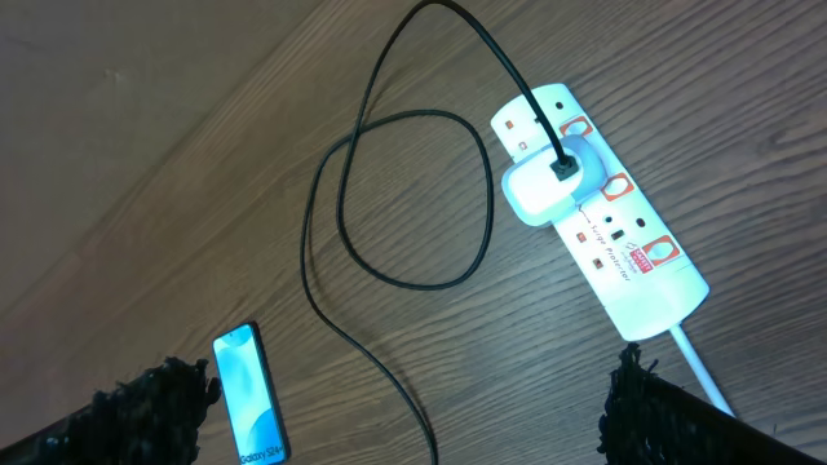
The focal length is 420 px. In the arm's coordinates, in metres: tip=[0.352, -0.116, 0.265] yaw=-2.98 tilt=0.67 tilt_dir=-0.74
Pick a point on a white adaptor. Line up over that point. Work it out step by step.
White adaptor: pixel (650, 286)
Going straight down, the gripper lands at: (562, 300)
Error right in the image ≈ 0.062 m
Error up in the image ≈ 0.013 m
Image right, in the arm's axes = (cos(yaw), sin(yaw)) = (cos(-2.98), sin(-2.98)) = (-0.987, -0.161)
Image up, in the arm's axes = (-sin(yaw), cos(yaw)) = (0.161, -0.987)
Move = error right × image right + error up × image up = 0.062 × (-0.987, -0.161) + 0.013 × (0.161, -0.987) = (-0.059, -0.023) m
Target = tip + move = (0.352, -0.116) + (-0.059, -0.023) = (0.293, -0.139) m
Length of the move = √((-0.059)² + (-0.023)²) = 0.063 m
Lined up before the move (within 0.02 m)? 0.063 ≥ 0.02, so no
